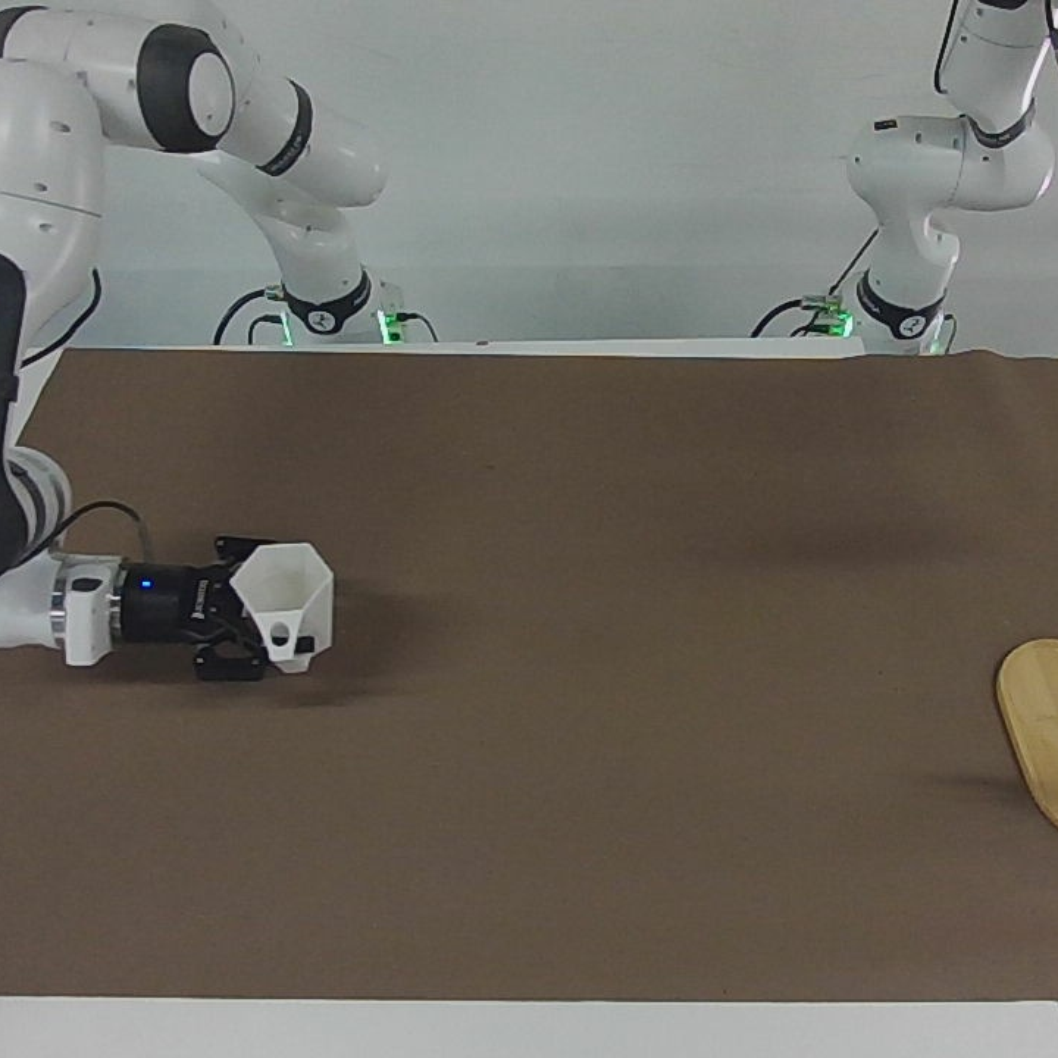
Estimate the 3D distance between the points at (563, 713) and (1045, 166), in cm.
87.5
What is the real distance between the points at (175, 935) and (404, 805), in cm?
22.2
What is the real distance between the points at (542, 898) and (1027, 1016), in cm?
43.3
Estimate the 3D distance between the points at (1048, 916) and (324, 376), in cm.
103.8
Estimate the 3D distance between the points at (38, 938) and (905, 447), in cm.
106.2
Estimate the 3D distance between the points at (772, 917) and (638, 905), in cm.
12.2
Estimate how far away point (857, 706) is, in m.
0.950
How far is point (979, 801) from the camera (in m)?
0.890
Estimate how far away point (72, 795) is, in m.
0.879
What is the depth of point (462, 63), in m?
1.527
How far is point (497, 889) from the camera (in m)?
0.836
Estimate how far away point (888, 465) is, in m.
1.139
